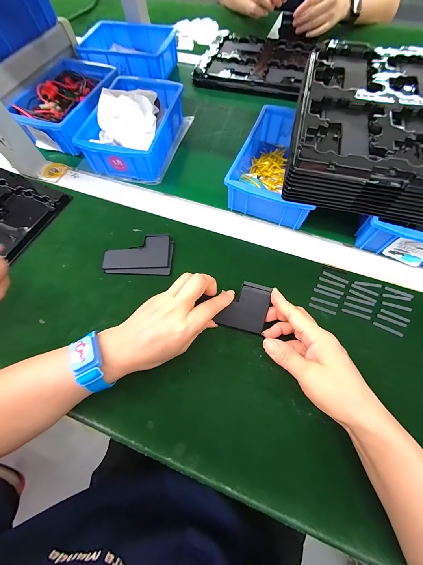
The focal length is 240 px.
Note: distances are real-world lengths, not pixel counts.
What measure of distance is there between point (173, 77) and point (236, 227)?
47.7 centimetres

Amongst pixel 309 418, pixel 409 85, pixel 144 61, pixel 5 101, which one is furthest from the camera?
pixel 144 61

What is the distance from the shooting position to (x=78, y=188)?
16.39 inches

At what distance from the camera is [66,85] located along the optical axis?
46.2cm

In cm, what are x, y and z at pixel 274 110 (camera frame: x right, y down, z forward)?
(10.8, -29.6, 40.5)

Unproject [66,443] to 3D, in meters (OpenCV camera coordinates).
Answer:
(-0.537, 0.595, 0.870)

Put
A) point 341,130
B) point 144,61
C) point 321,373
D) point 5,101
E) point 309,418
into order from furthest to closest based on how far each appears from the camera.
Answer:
point 144,61 > point 5,101 > point 341,130 > point 309,418 > point 321,373

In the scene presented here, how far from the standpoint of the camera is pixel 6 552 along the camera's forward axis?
18.0 centimetres

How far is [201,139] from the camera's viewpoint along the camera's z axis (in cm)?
45.1

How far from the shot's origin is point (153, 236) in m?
0.362

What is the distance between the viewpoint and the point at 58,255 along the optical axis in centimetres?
36.0

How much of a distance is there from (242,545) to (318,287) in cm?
33.1

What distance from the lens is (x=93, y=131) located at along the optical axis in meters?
0.402

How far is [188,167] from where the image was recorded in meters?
0.492

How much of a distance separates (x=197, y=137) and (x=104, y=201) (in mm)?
218

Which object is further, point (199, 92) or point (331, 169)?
point (199, 92)

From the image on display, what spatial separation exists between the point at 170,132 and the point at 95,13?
2.097 ft

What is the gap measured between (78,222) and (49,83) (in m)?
0.289

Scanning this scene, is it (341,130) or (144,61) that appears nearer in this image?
(341,130)

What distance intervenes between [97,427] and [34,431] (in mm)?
60

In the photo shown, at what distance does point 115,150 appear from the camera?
369mm

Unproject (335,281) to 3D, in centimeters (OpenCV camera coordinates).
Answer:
(17.4, -0.1, 33.0)

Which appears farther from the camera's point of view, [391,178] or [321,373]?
[391,178]
